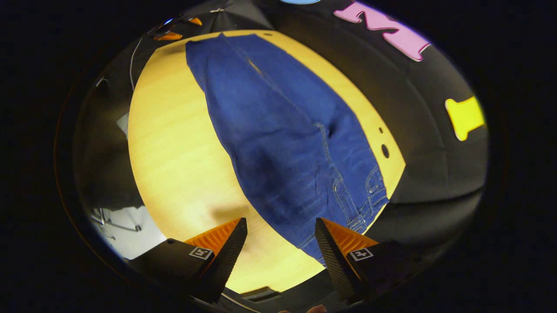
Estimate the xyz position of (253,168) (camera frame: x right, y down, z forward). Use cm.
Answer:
(-3.9, 1.4, 20.8)

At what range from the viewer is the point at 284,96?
0.266 metres

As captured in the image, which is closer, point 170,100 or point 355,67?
point 170,100

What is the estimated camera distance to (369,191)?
0.896 feet

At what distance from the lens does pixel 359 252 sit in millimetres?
61

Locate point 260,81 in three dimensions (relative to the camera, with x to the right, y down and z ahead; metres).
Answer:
(-0.040, -0.194, 0.255)

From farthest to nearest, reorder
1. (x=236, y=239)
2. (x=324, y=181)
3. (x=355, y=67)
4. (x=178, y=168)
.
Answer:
(x=355, y=67) → (x=324, y=181) → (x=178, y=168) → (x=236, y=239)

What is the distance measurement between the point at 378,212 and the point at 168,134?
1.647 ft

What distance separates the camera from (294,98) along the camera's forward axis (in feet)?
0.893

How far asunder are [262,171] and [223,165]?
61mm

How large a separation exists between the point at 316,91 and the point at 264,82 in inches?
5.22

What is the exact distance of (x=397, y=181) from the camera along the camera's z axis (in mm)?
369

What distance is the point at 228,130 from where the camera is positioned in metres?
0.211

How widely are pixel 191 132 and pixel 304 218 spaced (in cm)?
24.8

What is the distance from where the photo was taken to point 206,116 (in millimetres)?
208

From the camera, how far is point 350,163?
274mm

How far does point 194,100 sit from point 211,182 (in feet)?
0.581

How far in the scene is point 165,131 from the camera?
178 mm

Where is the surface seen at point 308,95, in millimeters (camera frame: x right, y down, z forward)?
(67, -170, 287)

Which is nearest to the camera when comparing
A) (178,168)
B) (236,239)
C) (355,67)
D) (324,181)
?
(236,239)

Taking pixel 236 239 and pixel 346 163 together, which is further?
pixel 346 163

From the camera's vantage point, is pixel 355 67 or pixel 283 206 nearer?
pixel 283 206

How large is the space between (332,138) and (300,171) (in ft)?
0.363
